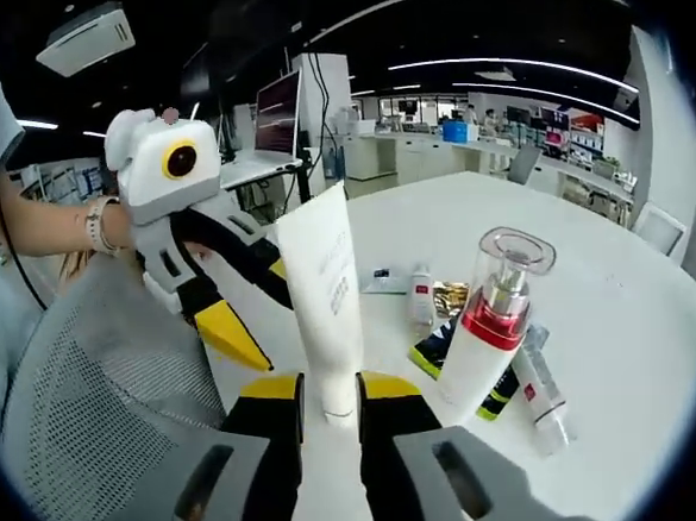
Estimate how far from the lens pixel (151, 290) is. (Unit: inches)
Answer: 4.6 in.
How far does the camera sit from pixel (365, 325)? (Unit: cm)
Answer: 28.5 cm.
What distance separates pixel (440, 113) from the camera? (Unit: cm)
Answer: 488.7 cm.
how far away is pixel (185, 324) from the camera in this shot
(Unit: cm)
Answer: 27.4 cm.
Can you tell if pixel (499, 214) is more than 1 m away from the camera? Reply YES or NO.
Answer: NO.
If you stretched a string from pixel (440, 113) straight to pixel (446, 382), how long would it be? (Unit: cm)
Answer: 629.3 cm.
